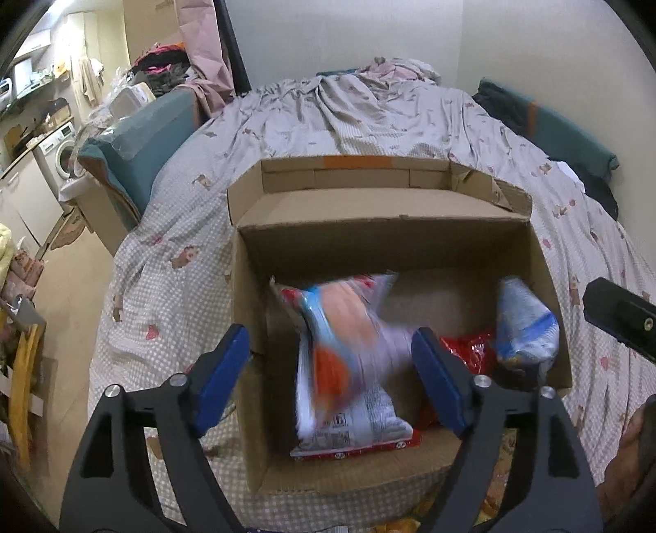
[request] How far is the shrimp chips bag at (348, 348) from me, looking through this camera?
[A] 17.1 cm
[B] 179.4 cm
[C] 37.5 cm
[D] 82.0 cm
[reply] [A]
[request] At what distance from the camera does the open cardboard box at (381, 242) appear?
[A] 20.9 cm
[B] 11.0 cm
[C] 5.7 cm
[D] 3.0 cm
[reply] [A]
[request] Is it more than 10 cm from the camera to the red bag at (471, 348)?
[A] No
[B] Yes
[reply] [B]
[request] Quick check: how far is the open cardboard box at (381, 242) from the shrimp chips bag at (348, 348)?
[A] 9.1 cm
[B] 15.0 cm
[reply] [A]
